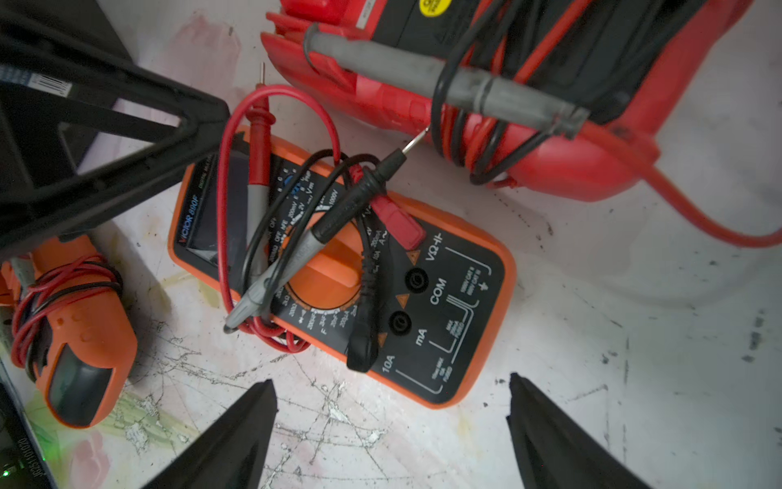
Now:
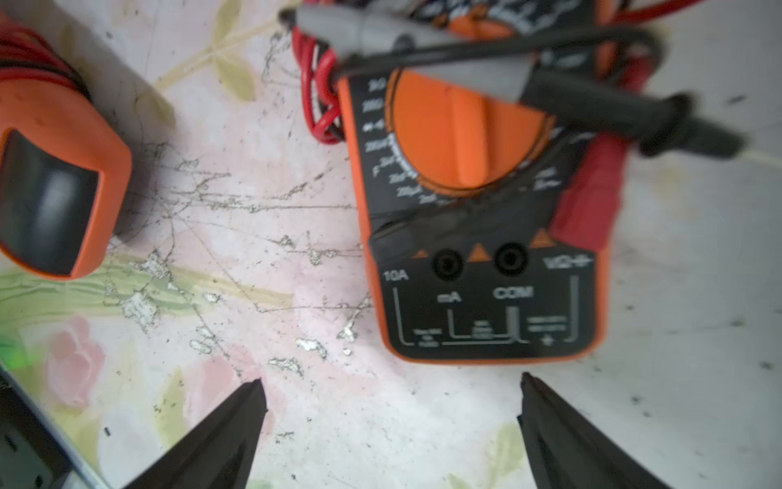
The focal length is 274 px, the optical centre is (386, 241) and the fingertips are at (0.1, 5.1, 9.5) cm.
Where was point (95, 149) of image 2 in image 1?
[113, 351]
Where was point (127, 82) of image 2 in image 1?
[145, 276]
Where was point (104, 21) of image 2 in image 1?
[136, 236]
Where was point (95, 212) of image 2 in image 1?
[108, 390]
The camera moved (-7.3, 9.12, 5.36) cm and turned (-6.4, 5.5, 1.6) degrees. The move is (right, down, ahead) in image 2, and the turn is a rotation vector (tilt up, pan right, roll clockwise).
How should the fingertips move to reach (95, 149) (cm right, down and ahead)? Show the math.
Same point in image 1: (113, 351)
Lens distortion: small, but non-square pixels can throw off triangulation
Depth by eye ≈ 11.8 cm
Right of the camera ≈ -12.6 cm
Down from the camera ≈ -3.7 cm
Offset = (right, down, depth) − fingertips = (-12.6, -3.7, 11.8) − (0.1, 5.1, 9.5) = (-12.7, -8.8, 2.3) cm
Would the fingertips close on that exact spot? no
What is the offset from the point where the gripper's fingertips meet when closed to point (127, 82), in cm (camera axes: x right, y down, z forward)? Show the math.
Same point in image 1: (145, 276)
Lens distortion: small, but non-square pixels can throw off triangulation
Depth by eye ≈ 15.2 cm
Right of the camera ≈ -14.4 cm
Down from the camera ≈ -8.2 cm
Offset = (right, down, depth) − fingertips = (-14.4, -8.2, 15.2) − (0.1, 5.1, 9.5) = (-14.5, -13.3, 5.7) cm
Would the fingertips close on that exact spot? no
